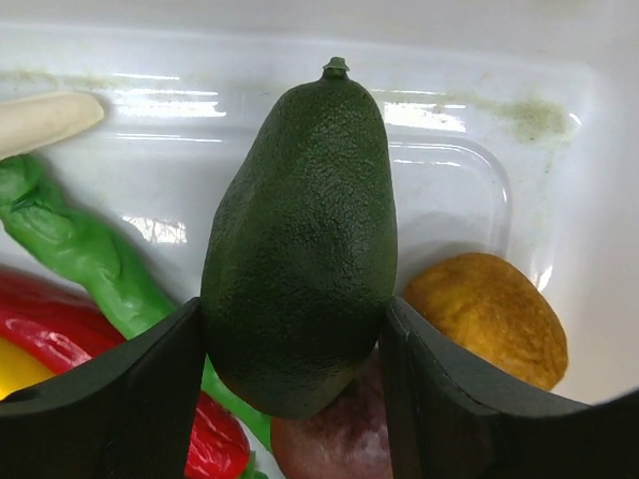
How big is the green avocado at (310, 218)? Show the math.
True size ≈ 9.9 cm
Edge pixels: (270, 415), (343, 59)
Apparent size = √((343 − 270)² + (415 − 59)²) = 363 px
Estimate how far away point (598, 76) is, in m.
0.17
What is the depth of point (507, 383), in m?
0.08
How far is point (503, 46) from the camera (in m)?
0.16
